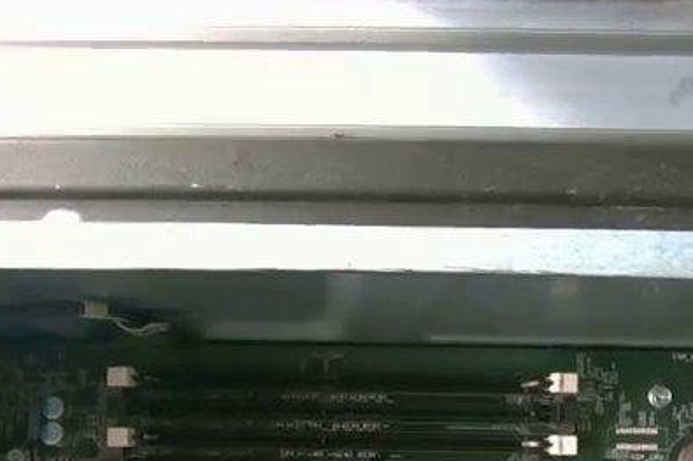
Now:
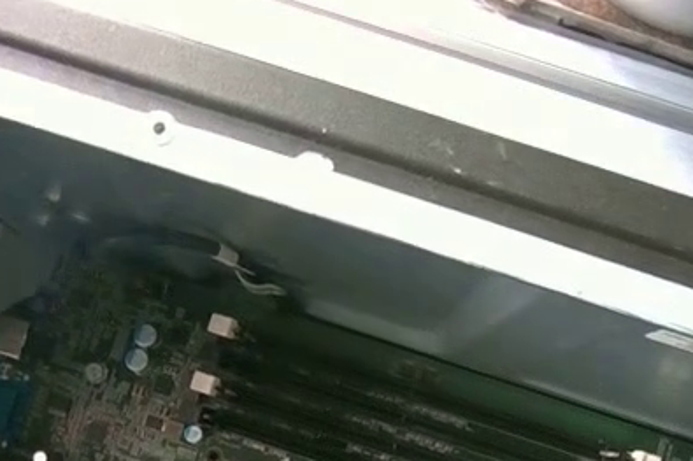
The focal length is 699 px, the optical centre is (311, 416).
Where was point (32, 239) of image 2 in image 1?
out of view
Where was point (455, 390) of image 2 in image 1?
[365, 368]
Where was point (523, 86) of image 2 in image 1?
[349, 56]
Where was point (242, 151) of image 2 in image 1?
out of view
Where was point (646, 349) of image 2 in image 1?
[495, 283]
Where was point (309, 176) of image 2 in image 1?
[59, 233]
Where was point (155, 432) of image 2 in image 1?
out of view
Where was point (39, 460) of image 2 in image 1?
out of view
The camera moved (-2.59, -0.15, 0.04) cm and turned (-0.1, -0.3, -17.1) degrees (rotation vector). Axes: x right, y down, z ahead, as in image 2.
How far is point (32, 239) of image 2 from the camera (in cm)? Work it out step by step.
In image 1: out of view, so can't triangulate
Estimated depth ≈ 18.7 cm
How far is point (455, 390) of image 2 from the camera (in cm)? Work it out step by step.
In image 1: (365, 368)
Lens distortion: small
Without the rotation = (365, 368) rotated by (0.1, 0.3, 17.1) degrees = (381, 385)
Disparity in x = 381 - 455 = -74 px
Pixels from centre = 381 - 311 = 70 px
Depth = (focal length · move right - pixels from centre · move ahead) / disparity = (699 · (-2.59) - 70 · 0.04) / (-74) = (-1810.41 - 2.8) / (-74) = -1813.21 / (-74) = 24.5 cm
